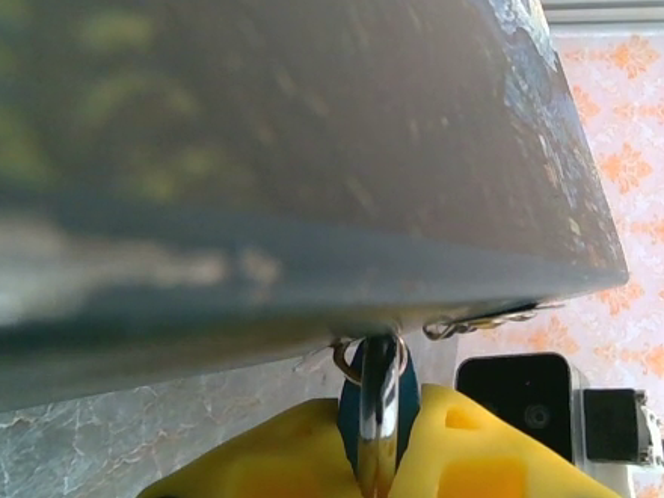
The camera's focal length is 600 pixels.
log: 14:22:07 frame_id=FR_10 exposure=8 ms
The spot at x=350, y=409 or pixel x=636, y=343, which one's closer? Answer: spot at x=350, y=409
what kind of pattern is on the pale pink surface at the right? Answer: it has an orange floral-looking pattern.
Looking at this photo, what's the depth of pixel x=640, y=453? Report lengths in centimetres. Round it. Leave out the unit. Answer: 19
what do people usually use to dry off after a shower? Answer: a towel
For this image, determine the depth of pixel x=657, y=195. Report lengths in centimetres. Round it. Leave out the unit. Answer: 65
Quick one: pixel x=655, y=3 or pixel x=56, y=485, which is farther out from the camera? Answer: pixel x=655, y=3
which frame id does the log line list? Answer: the frame id is FR_10.
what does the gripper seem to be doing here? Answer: it seems to be gripping or reaching for a shiny metal piece at the edge of a big metallic object.
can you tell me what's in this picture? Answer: it's a close-up of yellow gripper fingers around a shiny metal piece with small rings, under a large grey metallic surface, with a black device and a patterned wall nearby.
